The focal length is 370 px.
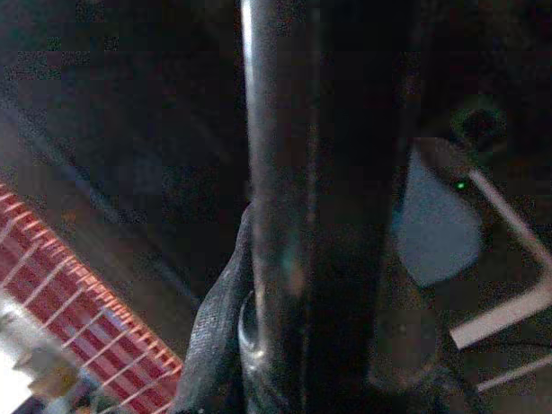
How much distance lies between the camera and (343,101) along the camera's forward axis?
0.154 feet

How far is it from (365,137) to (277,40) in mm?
17

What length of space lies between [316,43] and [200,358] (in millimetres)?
51

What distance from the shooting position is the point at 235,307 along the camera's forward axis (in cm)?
6.6

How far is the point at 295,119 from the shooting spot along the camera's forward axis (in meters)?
0.048

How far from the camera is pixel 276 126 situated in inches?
1.93

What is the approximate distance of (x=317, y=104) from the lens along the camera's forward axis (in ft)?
0.155

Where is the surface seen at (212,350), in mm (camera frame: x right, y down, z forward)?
(-11, 24, 61)

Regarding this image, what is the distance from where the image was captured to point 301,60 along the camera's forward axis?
1.82 inches

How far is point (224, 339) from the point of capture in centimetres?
6.2

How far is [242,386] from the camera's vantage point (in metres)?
0.059

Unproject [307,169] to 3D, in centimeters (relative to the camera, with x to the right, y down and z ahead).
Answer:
(0.4, -0.5, 4.9)

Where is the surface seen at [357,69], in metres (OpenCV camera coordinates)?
(0.010, -0.017, 0.046)

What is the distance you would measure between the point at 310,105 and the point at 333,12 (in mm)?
11

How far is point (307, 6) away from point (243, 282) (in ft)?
0.160

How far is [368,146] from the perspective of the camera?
0.156ft
